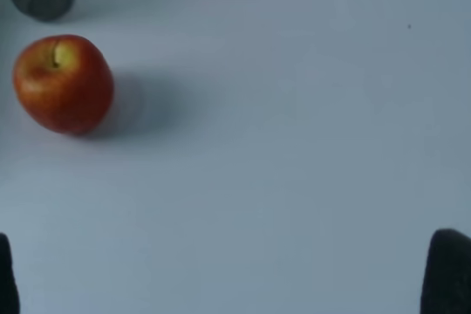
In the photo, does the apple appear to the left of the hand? yes
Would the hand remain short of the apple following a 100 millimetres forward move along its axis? yes
